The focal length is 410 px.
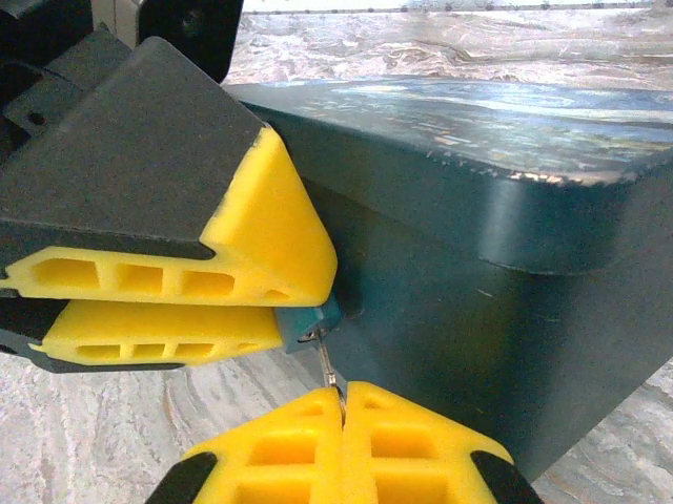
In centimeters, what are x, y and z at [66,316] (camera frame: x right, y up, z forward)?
(-6.6, -1.6, 9.9)

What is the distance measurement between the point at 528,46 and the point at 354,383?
16.33 inches

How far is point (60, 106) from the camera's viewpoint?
7.8cm

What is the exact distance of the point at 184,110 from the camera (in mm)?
83

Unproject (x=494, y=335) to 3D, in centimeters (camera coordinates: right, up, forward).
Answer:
(2.7, -1.5, 7.2)

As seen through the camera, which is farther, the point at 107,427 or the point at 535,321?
the point at 107,427

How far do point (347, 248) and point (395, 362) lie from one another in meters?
0.03

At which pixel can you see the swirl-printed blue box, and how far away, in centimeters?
[473, 252], 6.6 centimeters

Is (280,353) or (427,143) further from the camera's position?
(280,353)

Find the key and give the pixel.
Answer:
(327,366)

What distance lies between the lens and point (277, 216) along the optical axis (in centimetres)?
8.6

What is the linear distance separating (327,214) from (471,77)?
12.90 inches

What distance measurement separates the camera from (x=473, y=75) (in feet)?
1.21

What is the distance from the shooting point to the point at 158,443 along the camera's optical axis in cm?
18.1

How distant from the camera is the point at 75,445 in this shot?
189mm

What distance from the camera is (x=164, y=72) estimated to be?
8.6 cm

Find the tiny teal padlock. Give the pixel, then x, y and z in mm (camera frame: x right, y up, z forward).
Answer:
[311, 317], at (-6, -16, 101)

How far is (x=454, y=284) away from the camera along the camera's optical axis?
2.93 inches

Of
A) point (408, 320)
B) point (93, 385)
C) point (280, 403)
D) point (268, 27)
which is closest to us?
point (408, 320)

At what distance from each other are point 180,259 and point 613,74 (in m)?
0.38
